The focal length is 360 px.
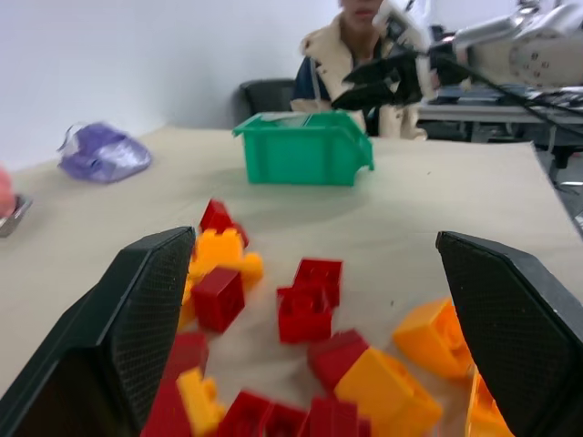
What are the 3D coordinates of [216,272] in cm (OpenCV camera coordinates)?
(-5.1, 3.6, 24.6)

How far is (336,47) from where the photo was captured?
0.905m

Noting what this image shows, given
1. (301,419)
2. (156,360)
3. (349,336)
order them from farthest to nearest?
(349,336)
(301,419)
(156,360)

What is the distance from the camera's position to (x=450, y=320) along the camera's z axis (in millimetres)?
200

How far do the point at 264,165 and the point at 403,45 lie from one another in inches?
8.66

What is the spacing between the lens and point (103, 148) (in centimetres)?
53.5

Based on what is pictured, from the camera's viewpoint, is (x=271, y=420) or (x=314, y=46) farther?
(x=314, y=46)

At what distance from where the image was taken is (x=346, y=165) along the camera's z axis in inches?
18.13

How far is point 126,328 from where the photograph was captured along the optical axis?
61 mm

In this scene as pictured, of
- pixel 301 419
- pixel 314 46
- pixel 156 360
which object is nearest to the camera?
pixel 156 360

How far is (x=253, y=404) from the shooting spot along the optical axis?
150mm

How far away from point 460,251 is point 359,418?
0.340 ft

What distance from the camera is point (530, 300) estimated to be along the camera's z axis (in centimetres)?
6.5

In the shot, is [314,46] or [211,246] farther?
[314,46]

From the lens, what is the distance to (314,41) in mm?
904

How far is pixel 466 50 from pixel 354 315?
304mm

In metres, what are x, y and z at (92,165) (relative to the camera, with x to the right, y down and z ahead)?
(-0.296, -0.082, 0.531)

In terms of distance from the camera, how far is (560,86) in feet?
1.097

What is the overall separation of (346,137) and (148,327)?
0.399 metres

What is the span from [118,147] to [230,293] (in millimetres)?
416

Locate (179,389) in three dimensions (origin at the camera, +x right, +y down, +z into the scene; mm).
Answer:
(-53, 81, 170)

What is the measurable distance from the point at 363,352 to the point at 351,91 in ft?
1.121
